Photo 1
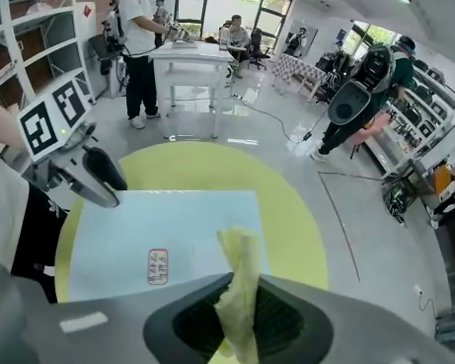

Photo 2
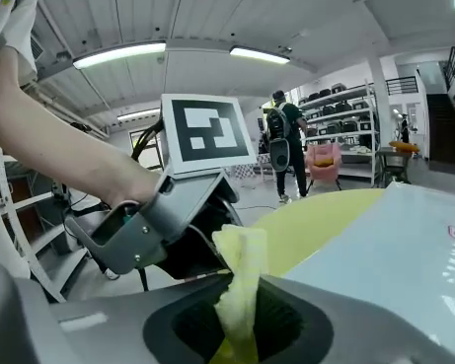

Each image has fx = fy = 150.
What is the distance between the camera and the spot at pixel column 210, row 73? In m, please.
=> 3.10 m.
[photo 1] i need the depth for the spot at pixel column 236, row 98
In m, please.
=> 2.24 m.
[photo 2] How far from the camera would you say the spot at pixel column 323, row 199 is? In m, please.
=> 0.32 m.
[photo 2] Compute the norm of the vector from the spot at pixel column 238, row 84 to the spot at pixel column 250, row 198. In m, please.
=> 3.16 m.
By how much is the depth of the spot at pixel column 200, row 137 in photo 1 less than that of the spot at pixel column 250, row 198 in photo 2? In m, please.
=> 1.26 m.
